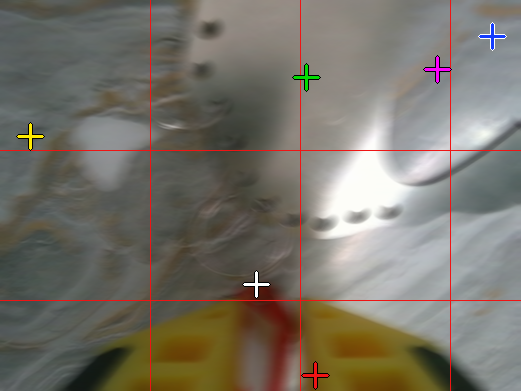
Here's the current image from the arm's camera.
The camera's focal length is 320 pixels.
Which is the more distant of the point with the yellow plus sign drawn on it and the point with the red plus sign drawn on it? The point with the yellow plus sign drawn on it
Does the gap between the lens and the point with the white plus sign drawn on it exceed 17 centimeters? No
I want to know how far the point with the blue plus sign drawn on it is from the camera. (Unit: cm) 8.6 centimeters
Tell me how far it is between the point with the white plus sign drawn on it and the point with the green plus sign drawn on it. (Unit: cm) 6.1 centimeters
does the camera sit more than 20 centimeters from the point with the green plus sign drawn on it No
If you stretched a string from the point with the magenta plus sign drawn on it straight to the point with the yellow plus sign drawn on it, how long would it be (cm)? 11.0 centimeters
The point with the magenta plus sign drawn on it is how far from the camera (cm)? 8.7 centimeters
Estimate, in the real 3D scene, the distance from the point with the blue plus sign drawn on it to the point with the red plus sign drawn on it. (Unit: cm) 9.7 centimeters
